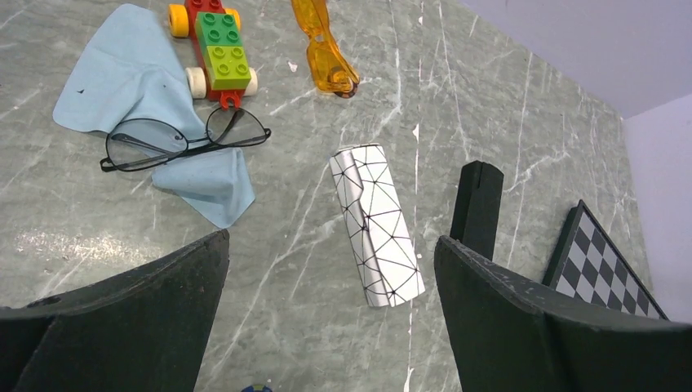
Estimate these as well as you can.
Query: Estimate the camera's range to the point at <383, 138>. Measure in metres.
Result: 0.431 m
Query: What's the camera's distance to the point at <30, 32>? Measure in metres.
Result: 0.277 m
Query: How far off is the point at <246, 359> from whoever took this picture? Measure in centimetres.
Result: 29.3 cm
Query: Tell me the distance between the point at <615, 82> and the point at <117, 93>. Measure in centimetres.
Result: 89.4 cm
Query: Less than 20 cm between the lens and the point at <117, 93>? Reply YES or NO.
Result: NO
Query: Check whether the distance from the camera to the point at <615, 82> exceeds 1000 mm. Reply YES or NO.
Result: NO
